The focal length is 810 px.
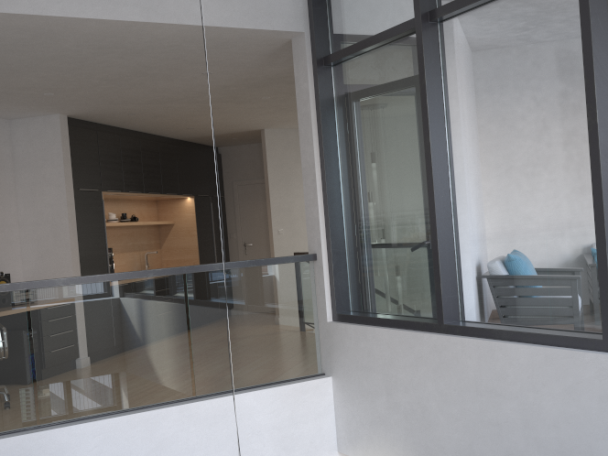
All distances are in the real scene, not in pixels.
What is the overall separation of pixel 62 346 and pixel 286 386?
1.55 metres

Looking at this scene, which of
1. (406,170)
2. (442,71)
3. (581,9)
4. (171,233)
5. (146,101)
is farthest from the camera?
(171,233)

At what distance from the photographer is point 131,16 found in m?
5.27

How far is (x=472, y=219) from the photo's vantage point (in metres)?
4.68

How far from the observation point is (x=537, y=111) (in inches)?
165

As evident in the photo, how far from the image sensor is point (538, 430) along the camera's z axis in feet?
13.4

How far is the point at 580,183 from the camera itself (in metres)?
3.97

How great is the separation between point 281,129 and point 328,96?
215 inches

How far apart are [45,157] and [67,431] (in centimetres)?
444

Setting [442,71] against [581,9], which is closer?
[581,9]

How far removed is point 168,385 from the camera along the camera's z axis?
5.39m

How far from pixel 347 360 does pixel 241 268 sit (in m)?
0.98

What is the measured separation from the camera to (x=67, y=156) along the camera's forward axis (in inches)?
345

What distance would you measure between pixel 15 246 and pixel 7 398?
4131mm

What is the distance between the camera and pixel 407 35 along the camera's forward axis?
201 inches

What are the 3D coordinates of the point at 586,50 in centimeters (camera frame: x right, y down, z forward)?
(131, -82, 373)

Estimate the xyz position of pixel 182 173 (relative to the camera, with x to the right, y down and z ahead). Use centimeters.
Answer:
(-171, -77, 1158)

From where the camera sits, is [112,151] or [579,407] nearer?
[579,407]

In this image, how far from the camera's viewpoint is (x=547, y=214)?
164 inches

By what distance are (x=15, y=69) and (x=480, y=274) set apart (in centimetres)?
399

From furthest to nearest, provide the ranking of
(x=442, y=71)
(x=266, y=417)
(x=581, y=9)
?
1. (x=266, y=417)
2. (x=442, y=71)
3. (x=581, y=9)

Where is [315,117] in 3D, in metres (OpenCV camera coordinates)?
(0.08, -0.80, 5.90)

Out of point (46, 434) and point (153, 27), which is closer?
point (46, 434)
